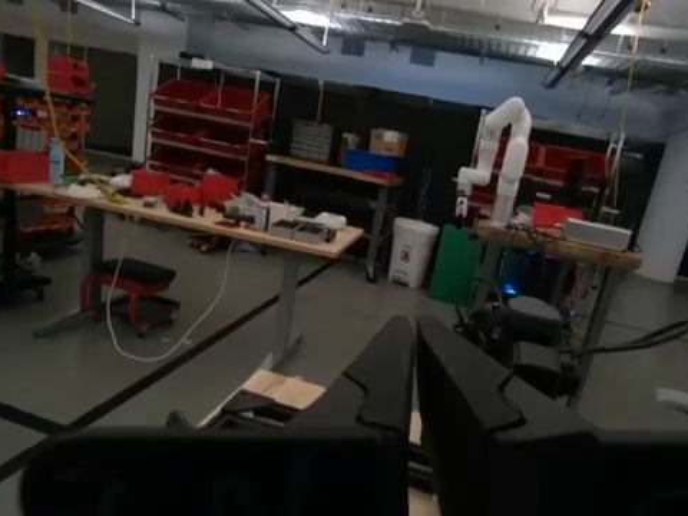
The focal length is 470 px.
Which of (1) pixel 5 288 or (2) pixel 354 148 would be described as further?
(2) pixel 354 148

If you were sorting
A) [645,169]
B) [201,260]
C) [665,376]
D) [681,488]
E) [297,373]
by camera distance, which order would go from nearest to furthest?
[681,488], [297,373], [665,376], [201,260], [645,169]

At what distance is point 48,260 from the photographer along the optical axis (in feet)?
12.605

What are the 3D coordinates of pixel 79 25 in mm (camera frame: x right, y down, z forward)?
(-2906, -2570, 5324)

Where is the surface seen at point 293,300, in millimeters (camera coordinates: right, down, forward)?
(-282, 239, 2650)

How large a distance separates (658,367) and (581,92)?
3060 mm

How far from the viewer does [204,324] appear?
3.162m

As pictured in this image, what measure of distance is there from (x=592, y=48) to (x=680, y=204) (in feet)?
9.555

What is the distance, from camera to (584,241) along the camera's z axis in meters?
2.170

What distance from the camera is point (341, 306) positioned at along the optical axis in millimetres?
3877

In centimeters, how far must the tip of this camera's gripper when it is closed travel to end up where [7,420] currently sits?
243.7

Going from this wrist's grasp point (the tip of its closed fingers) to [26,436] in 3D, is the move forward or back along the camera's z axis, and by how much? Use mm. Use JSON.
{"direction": "forward", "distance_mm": 1816}

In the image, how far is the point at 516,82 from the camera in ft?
16.588

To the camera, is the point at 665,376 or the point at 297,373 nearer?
the point at 297,373

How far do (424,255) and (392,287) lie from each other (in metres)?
0.458

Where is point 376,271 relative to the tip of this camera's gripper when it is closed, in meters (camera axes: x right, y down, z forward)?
(0.325, 0.122, 4.720)

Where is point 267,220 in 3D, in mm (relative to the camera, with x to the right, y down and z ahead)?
(-397, -199, 2475)

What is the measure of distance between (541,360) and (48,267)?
4.067 metres

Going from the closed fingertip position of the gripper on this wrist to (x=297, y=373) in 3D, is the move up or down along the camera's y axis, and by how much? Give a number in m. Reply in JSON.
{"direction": "down", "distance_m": 0.648}

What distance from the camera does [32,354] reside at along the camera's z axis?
8.225 ft

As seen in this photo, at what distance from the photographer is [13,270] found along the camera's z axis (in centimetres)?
304.3

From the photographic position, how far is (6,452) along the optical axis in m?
1.824

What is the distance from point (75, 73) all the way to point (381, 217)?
2.918 meters

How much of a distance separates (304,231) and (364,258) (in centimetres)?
282.0

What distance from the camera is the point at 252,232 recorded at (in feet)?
7.563

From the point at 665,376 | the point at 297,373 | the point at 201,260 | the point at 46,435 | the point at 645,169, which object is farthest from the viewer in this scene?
the point at 645,169

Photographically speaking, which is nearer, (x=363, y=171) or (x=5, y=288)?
(x=5, y=288)
